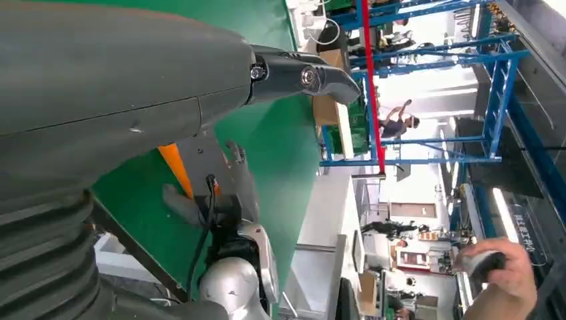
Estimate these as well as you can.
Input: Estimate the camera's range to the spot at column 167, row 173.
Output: 41.2 cm
